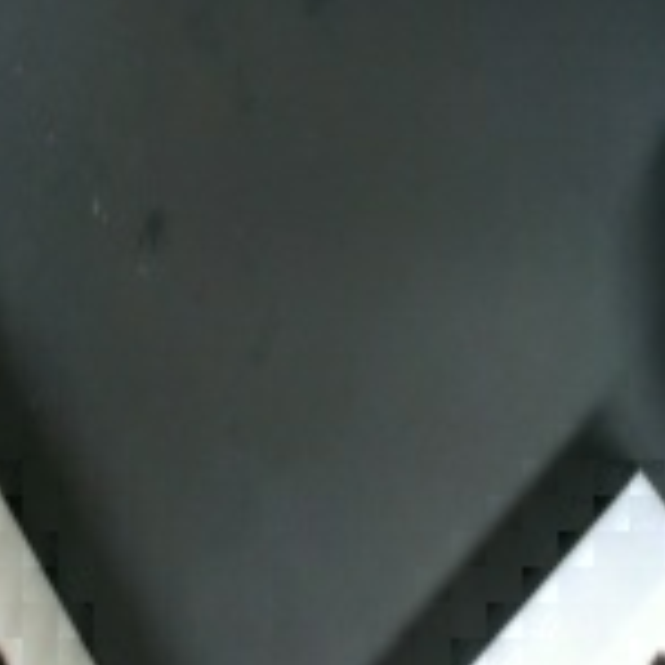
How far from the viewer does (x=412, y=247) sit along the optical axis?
0.20 metres

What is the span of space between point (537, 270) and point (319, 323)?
0.06 meters

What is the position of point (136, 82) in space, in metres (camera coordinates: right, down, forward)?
(-0.053, -0.038, 0.186)

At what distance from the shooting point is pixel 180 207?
19.3 centimetres

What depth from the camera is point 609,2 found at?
197mm

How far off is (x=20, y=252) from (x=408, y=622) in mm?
130

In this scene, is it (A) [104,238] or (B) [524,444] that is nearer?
(A) [104,238]

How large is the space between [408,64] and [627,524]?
0.325 feet

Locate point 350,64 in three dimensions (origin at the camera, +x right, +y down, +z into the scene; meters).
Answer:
(0.005, -0.041, 0.192)

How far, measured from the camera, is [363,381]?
20.6cm

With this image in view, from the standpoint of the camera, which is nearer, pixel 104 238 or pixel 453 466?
pixel 104 238

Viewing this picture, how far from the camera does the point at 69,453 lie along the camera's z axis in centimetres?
20.0

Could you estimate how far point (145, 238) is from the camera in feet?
0.63

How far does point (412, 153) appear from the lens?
0.647 feet

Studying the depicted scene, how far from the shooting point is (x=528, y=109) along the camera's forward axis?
19.9cm

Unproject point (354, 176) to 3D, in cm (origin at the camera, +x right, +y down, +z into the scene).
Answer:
(0.6, -2.4, 19.7)

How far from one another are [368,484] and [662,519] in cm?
8.2

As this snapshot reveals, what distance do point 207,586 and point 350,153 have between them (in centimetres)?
8.5

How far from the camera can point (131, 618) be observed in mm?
211

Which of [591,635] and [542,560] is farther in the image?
[542,560]
